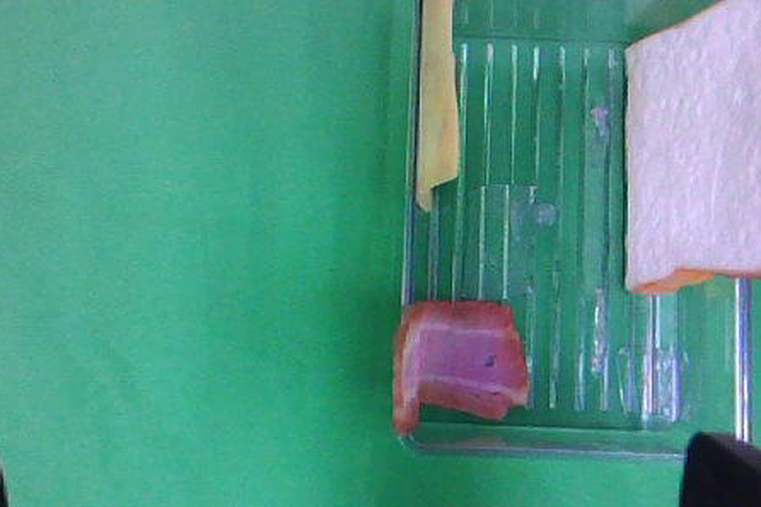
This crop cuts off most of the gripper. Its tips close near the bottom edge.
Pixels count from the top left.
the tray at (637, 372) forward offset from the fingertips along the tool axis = 0.231 m
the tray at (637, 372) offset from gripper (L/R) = right: 0.133 m
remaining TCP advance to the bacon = 0.229 m
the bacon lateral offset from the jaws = right: 0.053 m
